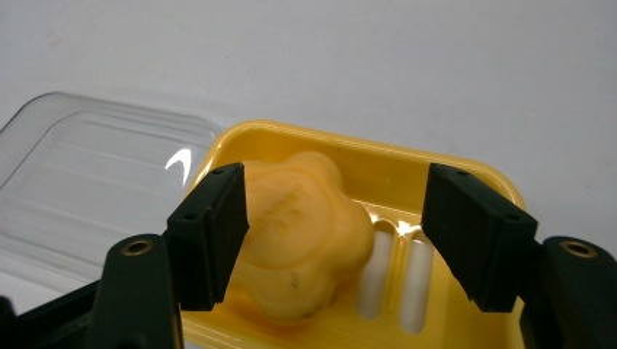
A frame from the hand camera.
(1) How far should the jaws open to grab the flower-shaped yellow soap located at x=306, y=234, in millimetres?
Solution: 43
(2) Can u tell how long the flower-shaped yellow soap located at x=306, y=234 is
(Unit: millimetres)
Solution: 61
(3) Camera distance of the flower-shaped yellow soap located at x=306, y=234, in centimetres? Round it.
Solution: 11
